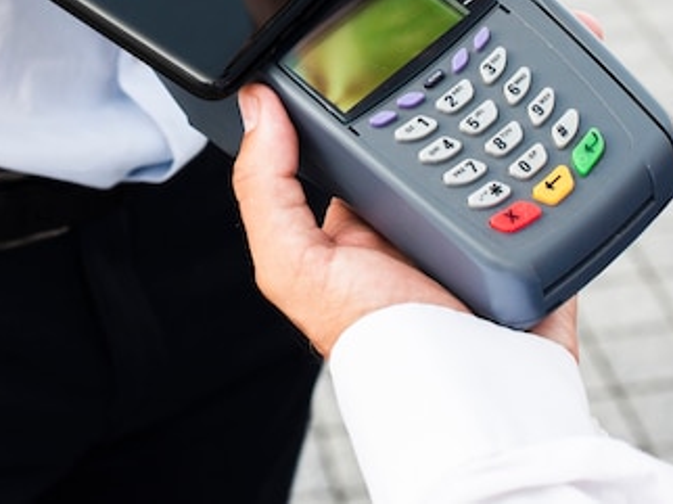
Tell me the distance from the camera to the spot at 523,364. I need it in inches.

around 33.2 inches

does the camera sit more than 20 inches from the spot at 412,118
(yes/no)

yes

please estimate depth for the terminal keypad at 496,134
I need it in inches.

around 35.5 inches

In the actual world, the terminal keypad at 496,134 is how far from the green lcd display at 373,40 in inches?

around 2.6 inches

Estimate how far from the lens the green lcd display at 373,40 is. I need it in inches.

around 36.5 inches

